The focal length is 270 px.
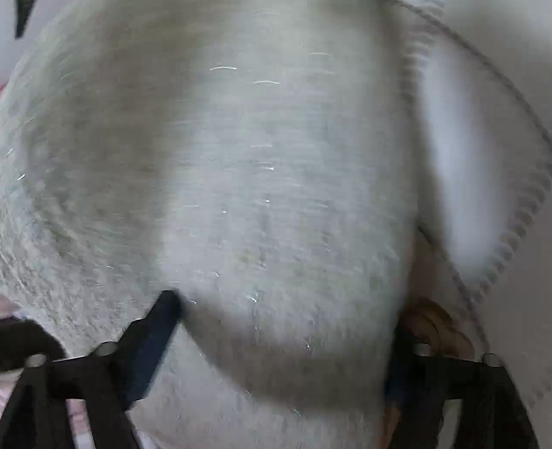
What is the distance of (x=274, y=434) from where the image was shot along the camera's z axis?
8.4 cm

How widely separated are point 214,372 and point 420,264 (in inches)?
3.27

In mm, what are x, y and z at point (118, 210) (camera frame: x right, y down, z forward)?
(-63, -5, 93)

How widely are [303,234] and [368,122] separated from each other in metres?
0.041

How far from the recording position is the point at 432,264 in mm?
76

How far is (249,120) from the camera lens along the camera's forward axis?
0.082m

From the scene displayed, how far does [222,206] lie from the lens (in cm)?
8.5

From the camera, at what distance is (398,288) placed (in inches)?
3.06

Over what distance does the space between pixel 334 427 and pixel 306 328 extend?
4.5 cm

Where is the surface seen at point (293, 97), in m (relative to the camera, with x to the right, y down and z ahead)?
(0.006, -0.041, 0.079)

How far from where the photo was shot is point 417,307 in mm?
77

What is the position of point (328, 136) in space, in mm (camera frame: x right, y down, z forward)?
(16, -27, 78)

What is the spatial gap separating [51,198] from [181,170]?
0.269ft

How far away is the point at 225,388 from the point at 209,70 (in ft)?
0.398

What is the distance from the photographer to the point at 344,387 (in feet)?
0.259

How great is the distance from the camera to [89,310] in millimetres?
100

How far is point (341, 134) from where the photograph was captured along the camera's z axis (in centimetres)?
7.7
